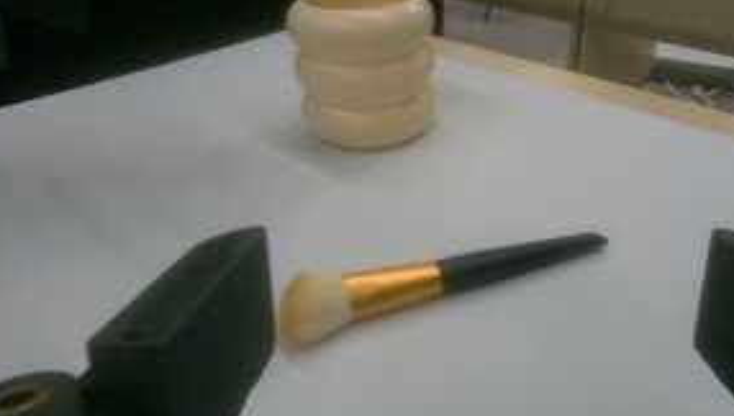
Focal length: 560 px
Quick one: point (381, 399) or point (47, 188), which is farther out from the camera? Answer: point (47, 188)
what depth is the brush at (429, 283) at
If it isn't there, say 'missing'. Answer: 271 millimetres
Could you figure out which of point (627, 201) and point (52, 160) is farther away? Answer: point (52, 160)
